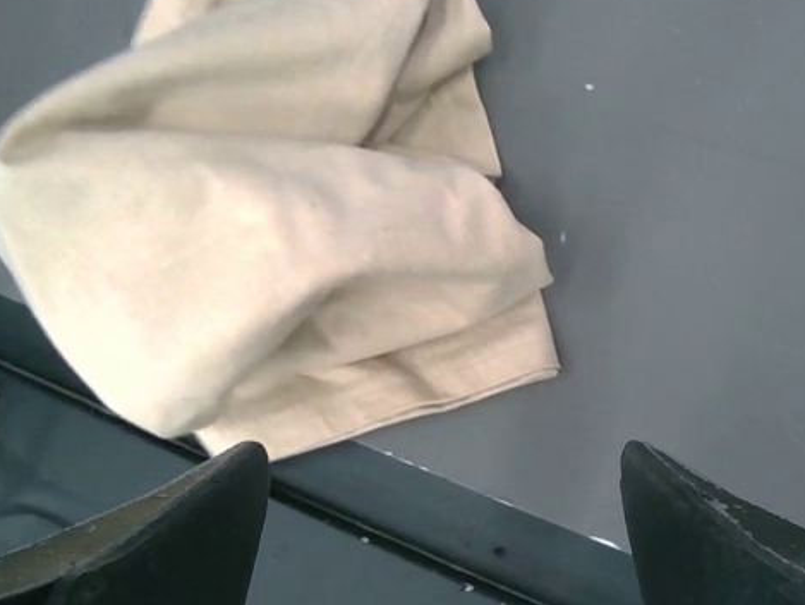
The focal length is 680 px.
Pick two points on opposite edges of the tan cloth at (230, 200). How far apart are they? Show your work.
Physical size ≈ 21.5 cm
Endpoints: (3, 257), (489, 136)
Size in the image = √((489 − 3)² + (257 − 136)²) = 501 px
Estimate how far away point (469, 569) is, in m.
0.316
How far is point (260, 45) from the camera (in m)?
0.267
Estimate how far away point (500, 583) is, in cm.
31.2
